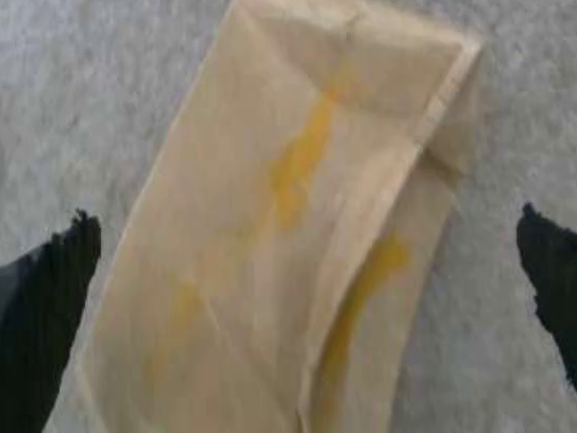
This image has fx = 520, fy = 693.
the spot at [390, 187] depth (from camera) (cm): 18.0
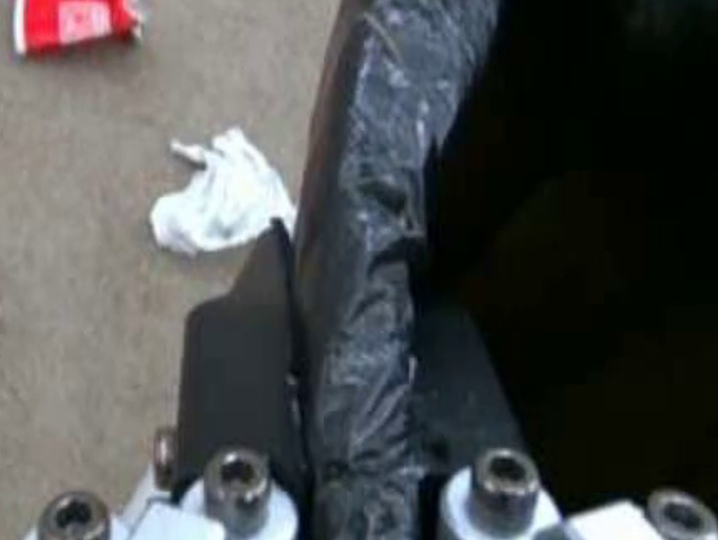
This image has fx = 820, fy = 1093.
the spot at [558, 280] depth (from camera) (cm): 20.9
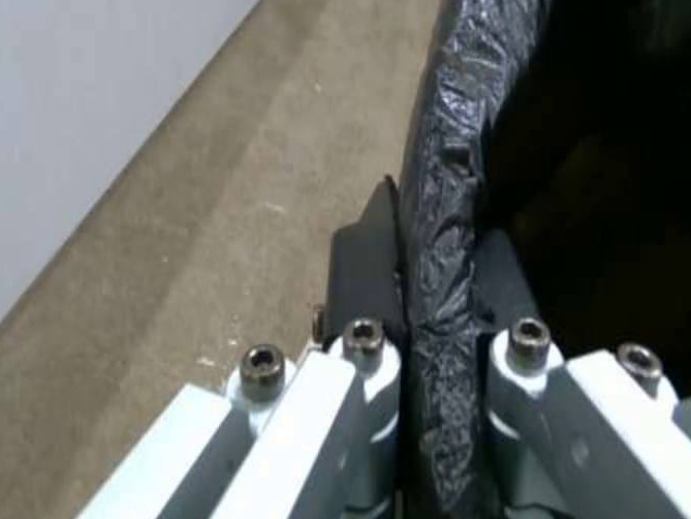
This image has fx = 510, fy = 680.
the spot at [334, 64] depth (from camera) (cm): 104.1
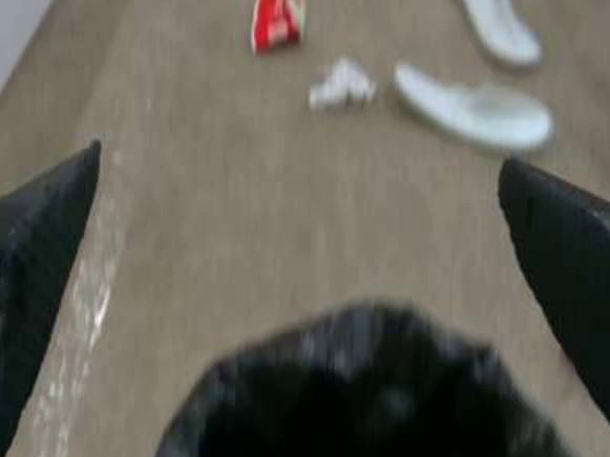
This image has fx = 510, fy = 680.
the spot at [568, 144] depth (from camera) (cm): 87.8
